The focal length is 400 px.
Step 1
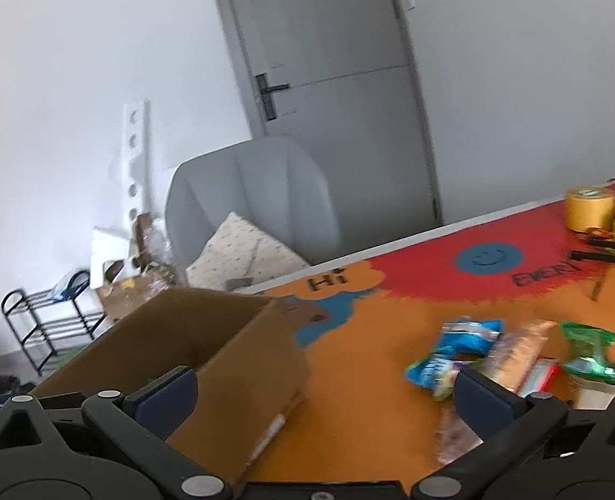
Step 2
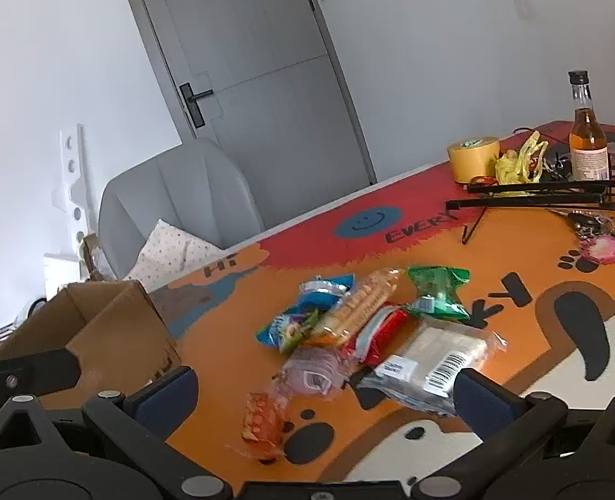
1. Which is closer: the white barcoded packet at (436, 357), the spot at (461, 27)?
I'd say the white barcoded packet at (436, 357).
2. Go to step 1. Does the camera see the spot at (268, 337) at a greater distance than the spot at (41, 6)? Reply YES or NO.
NO.
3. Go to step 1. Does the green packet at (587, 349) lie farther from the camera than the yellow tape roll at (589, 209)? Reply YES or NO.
NO.
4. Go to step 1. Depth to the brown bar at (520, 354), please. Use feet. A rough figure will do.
The camera is 1 ft from the brown bar at (520, 354).
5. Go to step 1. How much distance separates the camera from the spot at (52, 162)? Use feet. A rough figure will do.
The camera is 6 ft from the spot at (52, 162).
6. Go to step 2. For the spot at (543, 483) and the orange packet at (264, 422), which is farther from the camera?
The orange packet at (264, 422).
